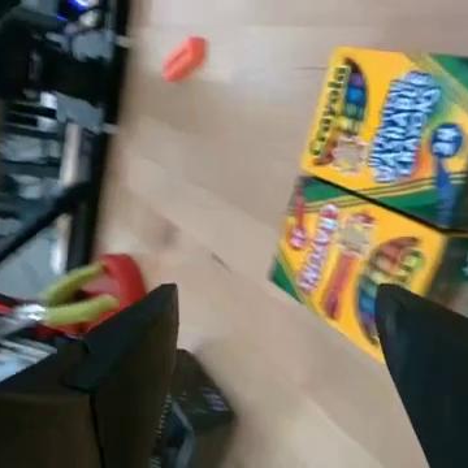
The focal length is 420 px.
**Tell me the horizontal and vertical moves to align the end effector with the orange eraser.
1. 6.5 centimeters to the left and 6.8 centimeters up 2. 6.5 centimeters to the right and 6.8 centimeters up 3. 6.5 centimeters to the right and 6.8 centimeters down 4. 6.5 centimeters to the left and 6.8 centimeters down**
1

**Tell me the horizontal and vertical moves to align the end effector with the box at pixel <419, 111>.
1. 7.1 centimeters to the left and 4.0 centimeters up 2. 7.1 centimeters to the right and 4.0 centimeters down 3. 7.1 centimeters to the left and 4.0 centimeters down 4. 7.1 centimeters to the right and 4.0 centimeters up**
4

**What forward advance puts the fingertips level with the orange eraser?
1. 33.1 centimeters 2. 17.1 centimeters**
1

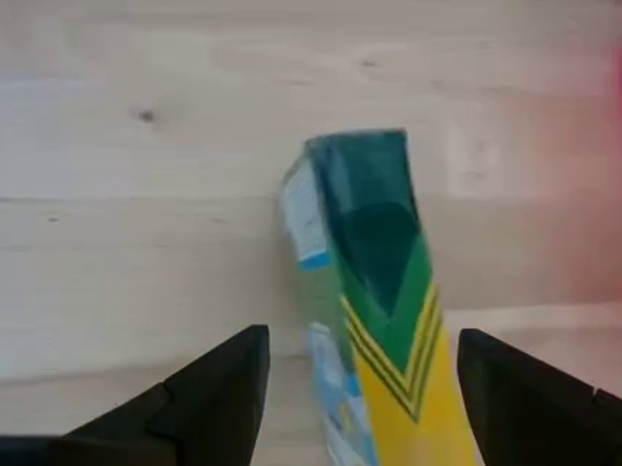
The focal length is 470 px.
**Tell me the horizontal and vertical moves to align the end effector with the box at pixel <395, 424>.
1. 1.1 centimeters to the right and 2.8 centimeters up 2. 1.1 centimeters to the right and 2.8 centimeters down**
2

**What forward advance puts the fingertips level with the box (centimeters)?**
0.7 centimeters.

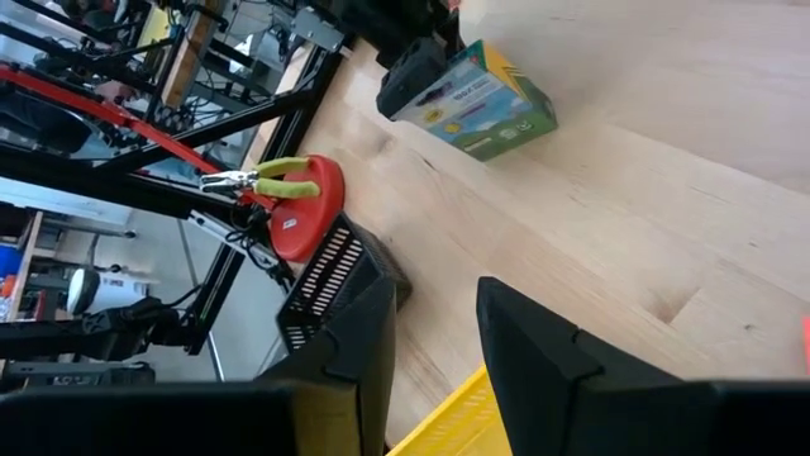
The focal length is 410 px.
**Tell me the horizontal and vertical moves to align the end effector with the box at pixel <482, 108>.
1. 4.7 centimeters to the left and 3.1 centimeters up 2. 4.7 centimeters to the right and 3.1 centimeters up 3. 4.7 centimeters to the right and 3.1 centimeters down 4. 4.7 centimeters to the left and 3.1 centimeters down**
2

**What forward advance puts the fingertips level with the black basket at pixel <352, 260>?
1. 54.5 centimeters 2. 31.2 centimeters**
2

